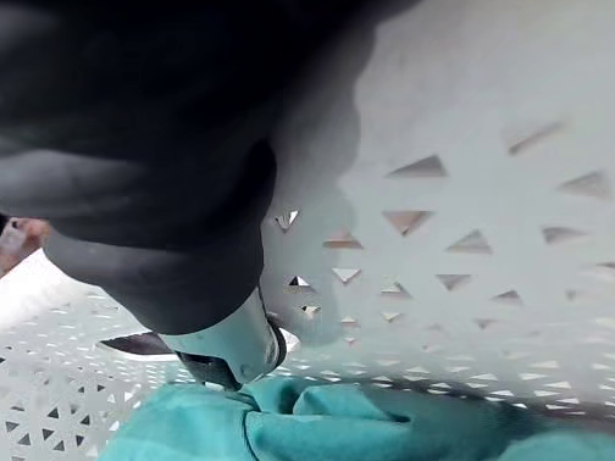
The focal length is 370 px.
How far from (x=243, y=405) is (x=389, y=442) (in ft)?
0.213

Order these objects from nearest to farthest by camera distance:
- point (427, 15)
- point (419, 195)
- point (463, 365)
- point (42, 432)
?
point (427, 15), point (419, 195), point (463, 365), point (42, 432)

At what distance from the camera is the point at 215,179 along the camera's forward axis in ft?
0.186

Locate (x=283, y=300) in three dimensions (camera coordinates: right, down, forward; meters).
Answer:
(-0.007, 0.019, 0.100)

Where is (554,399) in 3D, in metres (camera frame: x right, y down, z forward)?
(0.082, 0.056, 0.125)

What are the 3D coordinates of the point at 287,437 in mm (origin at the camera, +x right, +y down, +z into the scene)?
(-7, 78, 132)

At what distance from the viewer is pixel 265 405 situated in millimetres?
151

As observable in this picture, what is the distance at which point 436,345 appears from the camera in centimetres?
11.0

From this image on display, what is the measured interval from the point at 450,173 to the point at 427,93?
0.64 inches

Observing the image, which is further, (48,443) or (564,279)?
(48,443)

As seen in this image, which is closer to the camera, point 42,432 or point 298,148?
point 298,148

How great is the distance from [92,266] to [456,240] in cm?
7.2

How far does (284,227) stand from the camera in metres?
0.079

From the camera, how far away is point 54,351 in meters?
0.172

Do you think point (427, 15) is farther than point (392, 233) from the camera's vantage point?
No

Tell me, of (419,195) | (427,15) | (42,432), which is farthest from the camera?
(42,432)

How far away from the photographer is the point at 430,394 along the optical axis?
0.440ft

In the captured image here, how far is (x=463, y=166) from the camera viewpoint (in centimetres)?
6.6

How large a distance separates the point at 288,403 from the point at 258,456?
2.5 centimetres

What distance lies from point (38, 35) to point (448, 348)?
0.115 meters

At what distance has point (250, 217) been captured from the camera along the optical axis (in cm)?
6.6

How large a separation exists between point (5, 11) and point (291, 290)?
0.247ft

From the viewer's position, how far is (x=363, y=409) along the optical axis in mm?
133
